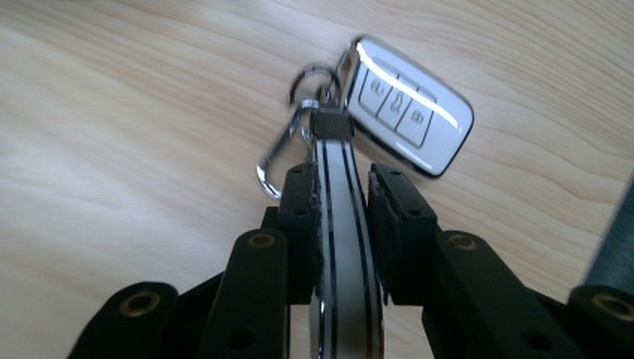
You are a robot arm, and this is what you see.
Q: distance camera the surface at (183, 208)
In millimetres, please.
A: About 146 millimetres from the camera.
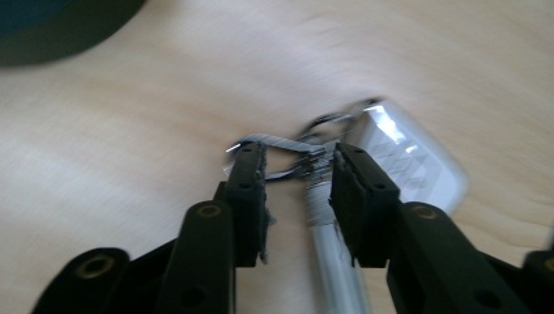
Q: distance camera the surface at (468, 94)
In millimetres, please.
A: About 142 millimetres from the camera.
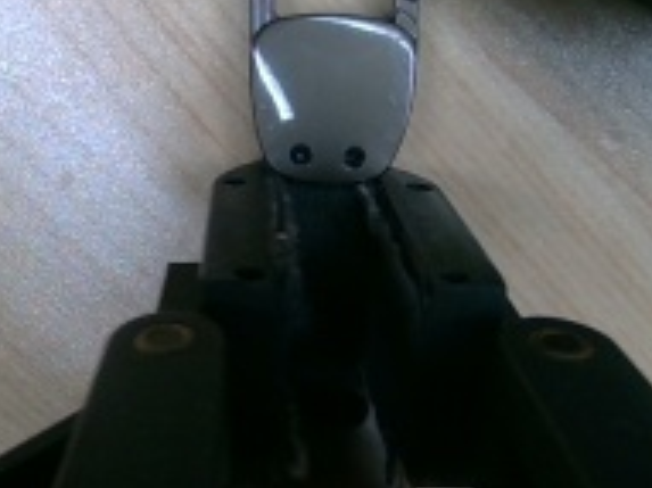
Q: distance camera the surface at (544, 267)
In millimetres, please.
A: About 113 millimetres from the camera.
